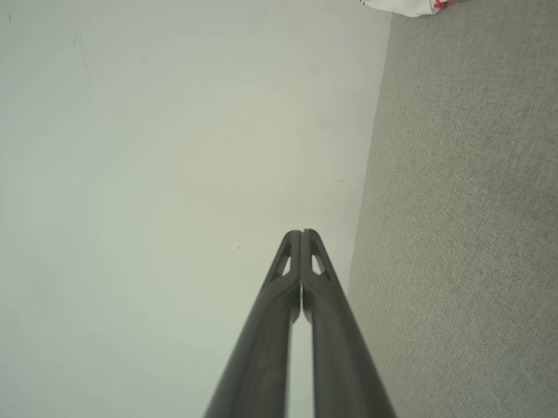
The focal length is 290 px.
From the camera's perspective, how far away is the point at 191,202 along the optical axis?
0.671m

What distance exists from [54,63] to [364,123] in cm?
58.1

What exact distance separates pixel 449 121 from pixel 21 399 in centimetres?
123.2

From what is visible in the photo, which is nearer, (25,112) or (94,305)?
(25,112)

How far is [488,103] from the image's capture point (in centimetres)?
17.7

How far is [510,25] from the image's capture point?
0.159 meters

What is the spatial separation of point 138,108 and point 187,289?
465 millimetres

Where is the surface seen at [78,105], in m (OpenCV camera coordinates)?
(-0.381, -0.198, 0.575)

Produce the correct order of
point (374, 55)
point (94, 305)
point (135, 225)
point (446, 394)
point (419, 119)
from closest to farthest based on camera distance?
point (446, 394) → point (419, 119) → point (374, 55) → point (135, 225) → point (94, 305)

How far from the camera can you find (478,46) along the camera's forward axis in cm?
18.8

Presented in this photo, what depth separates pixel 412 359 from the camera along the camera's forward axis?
268 mm

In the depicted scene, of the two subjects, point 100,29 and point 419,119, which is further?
point 100,29

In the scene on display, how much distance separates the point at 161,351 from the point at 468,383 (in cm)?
84.6

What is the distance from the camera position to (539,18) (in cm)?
13.8

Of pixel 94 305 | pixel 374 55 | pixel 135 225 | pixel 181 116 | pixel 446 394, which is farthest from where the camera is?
pixel 94 305

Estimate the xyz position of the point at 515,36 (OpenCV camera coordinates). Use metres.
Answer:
(0.144, -0.107, 0.155)

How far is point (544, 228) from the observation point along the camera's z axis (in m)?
0.134

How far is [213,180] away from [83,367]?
777 mm

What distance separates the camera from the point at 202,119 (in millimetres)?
581

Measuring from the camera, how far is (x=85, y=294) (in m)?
0.810

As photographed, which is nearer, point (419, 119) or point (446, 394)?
point (446, 394)

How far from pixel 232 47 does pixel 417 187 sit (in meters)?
0.425

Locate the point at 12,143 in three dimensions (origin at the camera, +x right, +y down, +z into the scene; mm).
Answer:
(-541, -134, 617)
